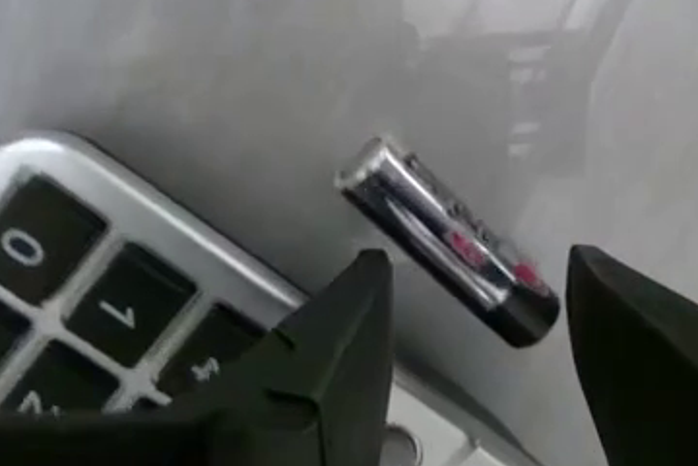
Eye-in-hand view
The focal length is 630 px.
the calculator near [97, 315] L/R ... left
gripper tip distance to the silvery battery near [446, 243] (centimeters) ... 1.2
